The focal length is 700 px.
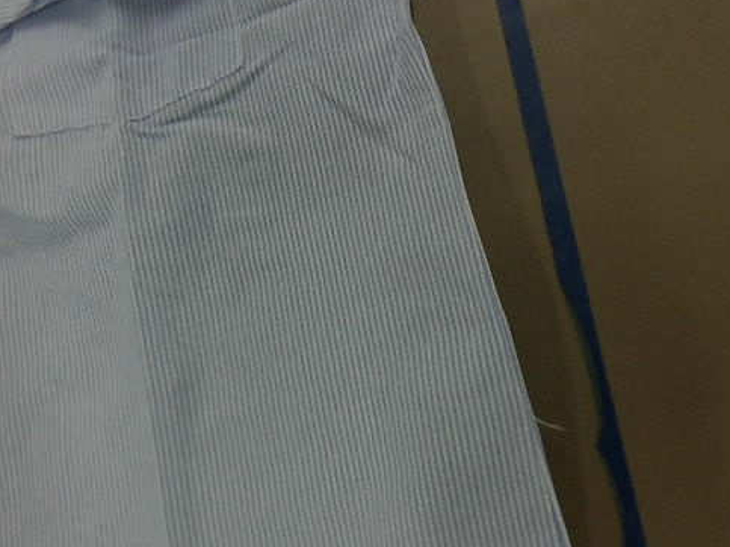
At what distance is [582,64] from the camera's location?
28.1cm

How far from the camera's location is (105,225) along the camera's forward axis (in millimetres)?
315

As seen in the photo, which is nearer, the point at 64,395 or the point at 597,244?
the point at 597,244

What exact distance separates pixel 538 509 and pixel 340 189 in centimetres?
14.7

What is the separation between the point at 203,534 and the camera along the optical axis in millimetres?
286

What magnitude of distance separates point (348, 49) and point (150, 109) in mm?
94

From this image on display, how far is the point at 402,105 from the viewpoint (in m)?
0.291

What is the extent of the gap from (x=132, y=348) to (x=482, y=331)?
0.151 meters

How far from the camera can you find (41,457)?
308 mm

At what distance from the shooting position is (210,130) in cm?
31.0

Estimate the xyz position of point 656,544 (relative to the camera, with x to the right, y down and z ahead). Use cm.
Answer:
(10.5, 9.8, 24.9)

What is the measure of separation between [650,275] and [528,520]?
0.336ft

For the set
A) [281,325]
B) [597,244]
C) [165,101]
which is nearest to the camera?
[597,244]

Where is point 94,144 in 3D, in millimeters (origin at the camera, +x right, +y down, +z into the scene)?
(-123, -59, 321)

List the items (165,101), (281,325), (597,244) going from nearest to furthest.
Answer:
(597,244) → (281,325) → (165,101)

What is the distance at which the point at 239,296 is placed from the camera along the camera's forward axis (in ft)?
0.974

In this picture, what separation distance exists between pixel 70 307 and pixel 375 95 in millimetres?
164

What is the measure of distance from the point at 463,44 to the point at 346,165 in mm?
71

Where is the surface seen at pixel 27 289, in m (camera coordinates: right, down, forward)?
(-0.152, 0.007, 0.321)

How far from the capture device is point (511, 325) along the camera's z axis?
0.273 meters

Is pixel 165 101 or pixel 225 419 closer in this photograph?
pixel 225 419

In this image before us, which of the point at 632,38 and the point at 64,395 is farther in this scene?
the point at 64,395

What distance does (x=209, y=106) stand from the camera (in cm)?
31.2
